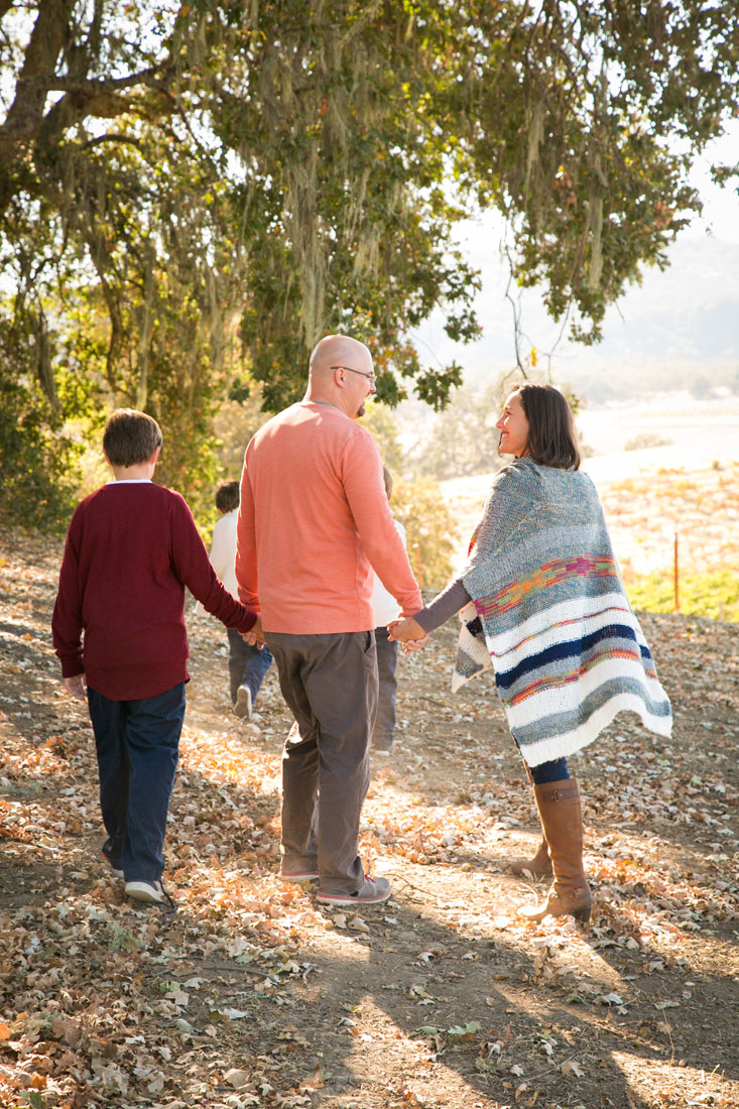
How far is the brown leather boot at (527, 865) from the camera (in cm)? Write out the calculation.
Endpoints: (509, 864), (551, 864)
Actual span ~ 19.8 cm
Apparent span = 551 - 509 = 42 px
Focal length ~ 960 px
Distance from the camera = focal length * actual span / apparent span = 960 * 19.8 / 42 = 452.6 cm
